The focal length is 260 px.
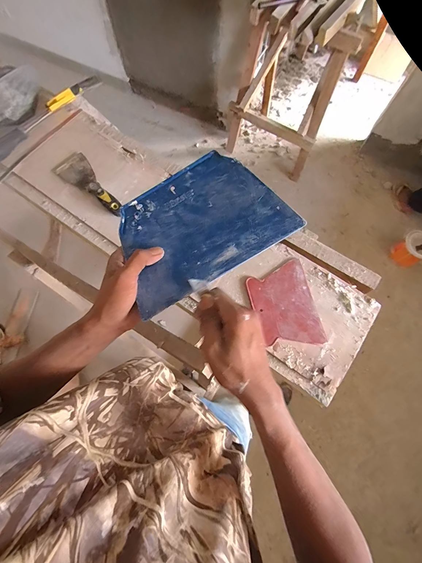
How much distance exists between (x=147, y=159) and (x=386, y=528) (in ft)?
5.992

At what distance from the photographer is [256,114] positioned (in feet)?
5.247

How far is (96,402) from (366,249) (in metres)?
1.621

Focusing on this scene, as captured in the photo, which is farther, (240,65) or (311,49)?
(311,49)

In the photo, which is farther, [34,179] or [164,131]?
[164,131]

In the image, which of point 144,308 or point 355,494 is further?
point 355,494

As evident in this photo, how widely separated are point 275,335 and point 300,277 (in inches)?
5.04

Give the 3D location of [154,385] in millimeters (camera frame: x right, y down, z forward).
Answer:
(-89, 165, 422)

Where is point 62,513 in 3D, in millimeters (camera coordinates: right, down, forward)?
(-112, 175, 200)

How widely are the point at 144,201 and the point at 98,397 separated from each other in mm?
247

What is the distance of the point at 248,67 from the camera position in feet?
4.631

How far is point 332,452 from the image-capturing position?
51.27 inches

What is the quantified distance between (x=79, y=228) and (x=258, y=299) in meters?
0.414

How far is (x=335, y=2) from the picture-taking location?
1075mm

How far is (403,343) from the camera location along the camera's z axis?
1423mm

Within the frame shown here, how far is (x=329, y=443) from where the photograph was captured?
1.304 m

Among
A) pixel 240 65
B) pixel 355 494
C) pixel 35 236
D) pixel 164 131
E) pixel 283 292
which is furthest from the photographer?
pixel 164 131

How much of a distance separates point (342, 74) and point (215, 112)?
1.130 meters

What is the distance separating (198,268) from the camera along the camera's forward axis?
0.315 meters

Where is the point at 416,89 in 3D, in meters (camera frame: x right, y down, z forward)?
(1.132, -1.054, 1.457)

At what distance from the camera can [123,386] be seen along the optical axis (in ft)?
1.159

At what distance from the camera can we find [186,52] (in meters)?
1.688

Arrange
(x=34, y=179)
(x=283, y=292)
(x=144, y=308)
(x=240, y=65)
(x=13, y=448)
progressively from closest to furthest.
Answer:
1. (x=13, y=448)
2. (x=144, y=308)
3. (x=283, y=292)
4. (x=34, y=179)
5. (x=240, y=65)
